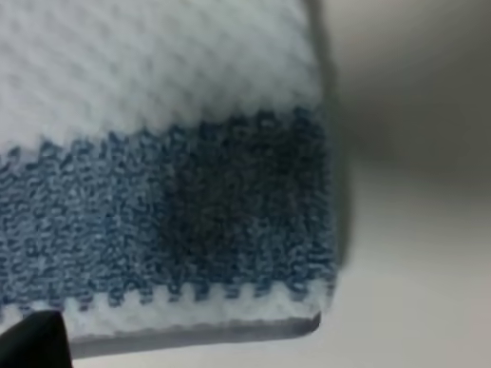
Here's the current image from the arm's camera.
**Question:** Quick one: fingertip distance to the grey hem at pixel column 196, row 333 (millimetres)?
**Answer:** 43mm.

